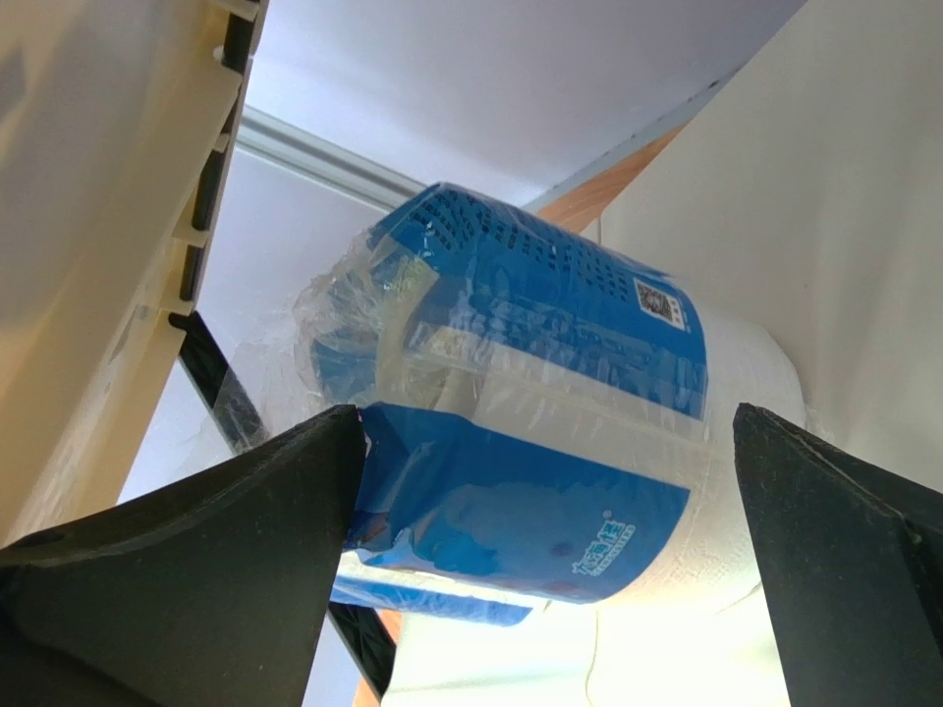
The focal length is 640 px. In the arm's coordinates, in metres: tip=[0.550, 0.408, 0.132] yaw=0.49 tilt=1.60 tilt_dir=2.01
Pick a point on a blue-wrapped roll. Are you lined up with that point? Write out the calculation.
Blue-wrapped roll: pixel (518, 443)
Going straight down, the gripper lands at: (545, 424)
Gap right in the picture ≈ 0.001 m
Gap up in the picture ≈ -0.009 m
Picture right, in the arm's axes = (cos(yaw), sin(yaw)) = (cos(0.49), sin(0.49)) = (0.882, 0.471)
Picture up, in the arm's axes = (-sin(yaw), cos(yaw)) = (-0.471, 0.882)
Move = gap right × picture right + gap up × picture up = 0.001 × (0.882, 0.471) + (-0.009) × (-0.471, 0.882) = (0.005, -0.007) m
Target = tip + move = (0.550, 0.408) + (0.005, -0.007) = (0.555, 0.401) m
Length of the move = √(0.005² + (-0.007)²) = 0.009 m
Lined up (within 0.02 m)? 0.009 < 0.02, so yes
